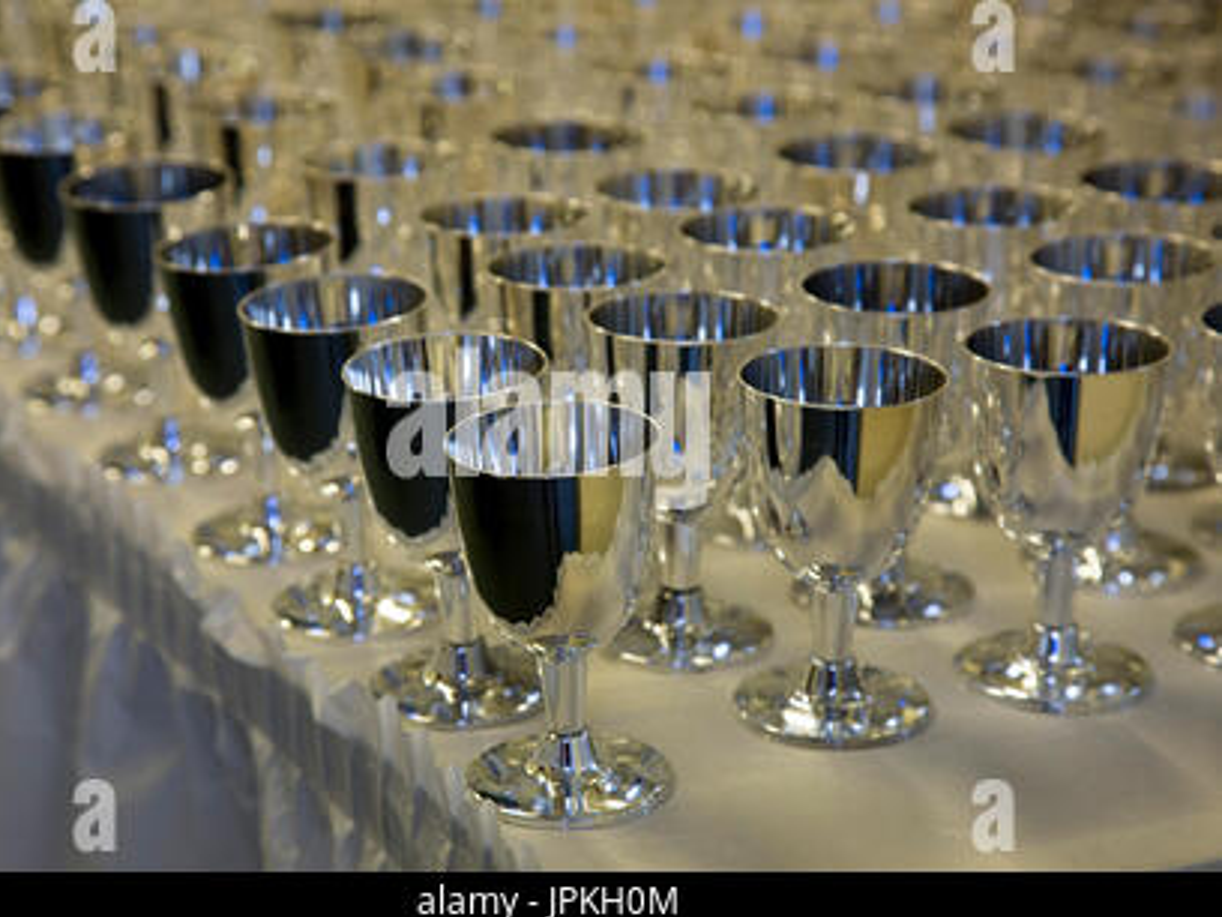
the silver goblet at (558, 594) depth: 93.8 centimetres
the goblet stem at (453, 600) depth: 108.1 centimetres
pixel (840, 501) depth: 96.9 centimetres
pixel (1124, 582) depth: 114.3 centimetres
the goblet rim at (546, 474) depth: 91.5 centimetres
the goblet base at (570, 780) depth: 99.9 centimetres
